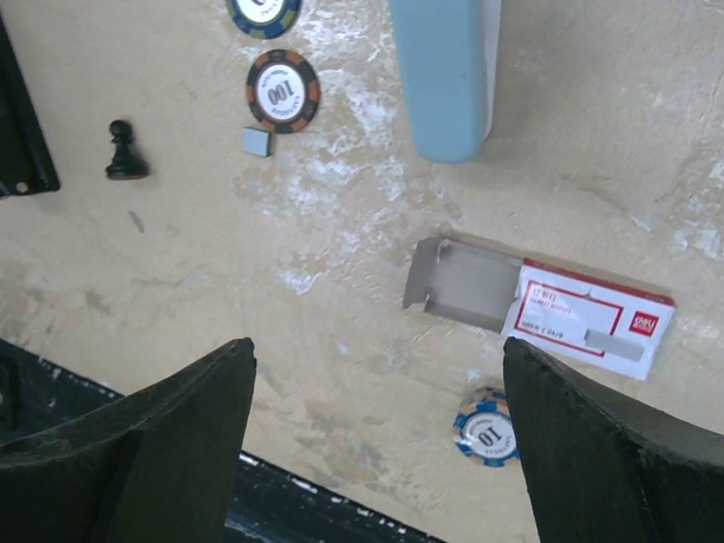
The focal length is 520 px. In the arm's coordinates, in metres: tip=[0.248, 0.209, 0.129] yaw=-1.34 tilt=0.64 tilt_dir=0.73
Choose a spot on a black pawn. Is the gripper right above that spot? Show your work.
Black pawn: at (125, 169)
Spot straight below the gripper: (452, 284)
Error right in the picture ≈ -0.183 m
Error up in the picture ≈ 0.053 m
Picture right, in the arm's axes = (cos(yaw), sin(yaw)) = (cos(-1.34), sin(-1.34)) = (0.229, -0.973)
Picture up, in the arm's axes = (-sin(yaw), cos(yaw)) = (0.973, 0.229)
Move = error right × picture right + error up × picture up = -0.183 × (0.229, -0.973) + 0.053 × (0.973, 0.229) = (0.010, 0.190) m
New position = tip + move = (0.248, 0.209) + (0.010, 0.190) = (0.258, 0.399) m
Distance to move = √(0.010² + 0.190²) = 0.190 m
Lined up (within 0.02 m)? 0.190 ≥ 0.02, so no
